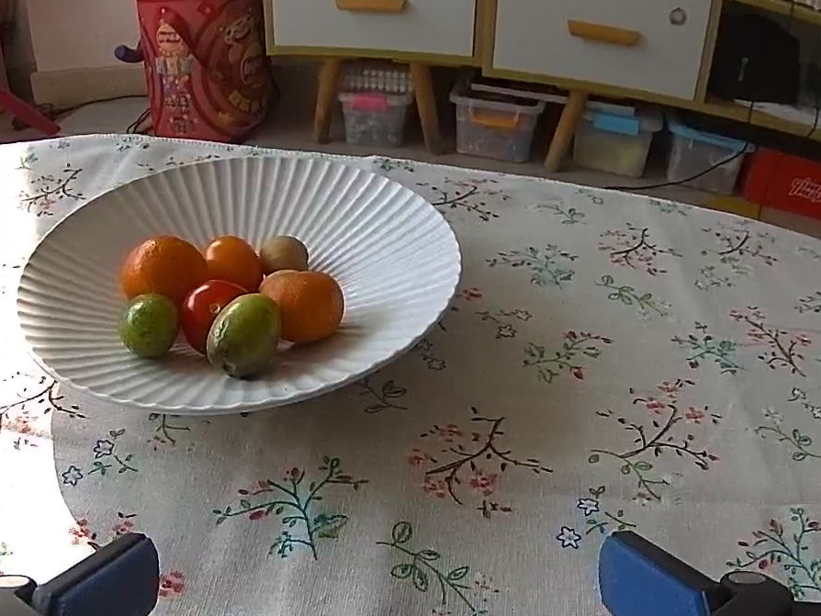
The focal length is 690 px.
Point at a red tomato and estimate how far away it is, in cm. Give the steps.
Location: (212, 307)
Edges: (184, 336), (226, 281)
Size in pixels = sqrt((226 - 184)^2 + (336 - 281)^2) = 69 px
Actual size ≈ 2.9 cm
Depth = focal length * actual size / size in pixels = 690 * 2.9 / 69 = 29.0 cm
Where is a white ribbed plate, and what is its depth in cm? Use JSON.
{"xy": [384, 233], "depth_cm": 33.8}
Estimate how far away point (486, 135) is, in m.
1.174
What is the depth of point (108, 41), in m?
1.403
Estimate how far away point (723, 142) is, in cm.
106.5
